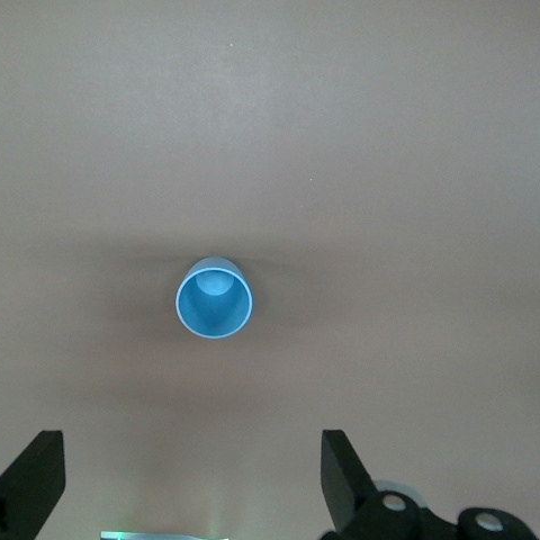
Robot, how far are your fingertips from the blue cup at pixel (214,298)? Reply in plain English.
I'd put it at 390 millimetres.
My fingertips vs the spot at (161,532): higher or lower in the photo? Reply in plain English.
In the photo, the fingertips appear higher than the spot at (161,532).
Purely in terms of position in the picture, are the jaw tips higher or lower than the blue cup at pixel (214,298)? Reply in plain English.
The jaw tips are lower in the picture.
